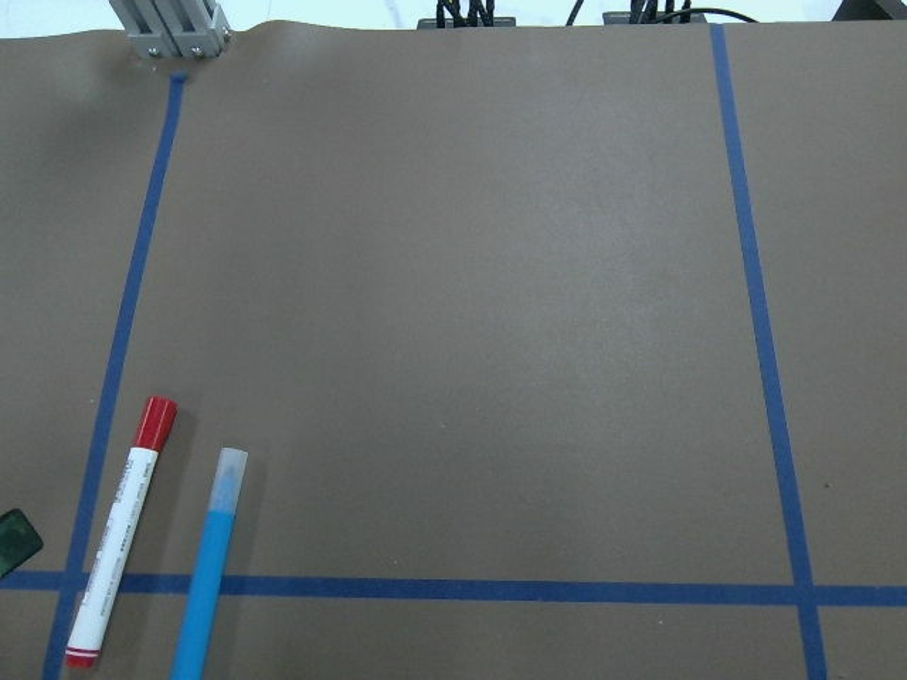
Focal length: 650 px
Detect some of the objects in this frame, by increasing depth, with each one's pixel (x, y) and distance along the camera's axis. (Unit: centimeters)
- red and white marker: [85, 639]; 33.6 cm
- blue pen: [199, 618]; 33.9 cm

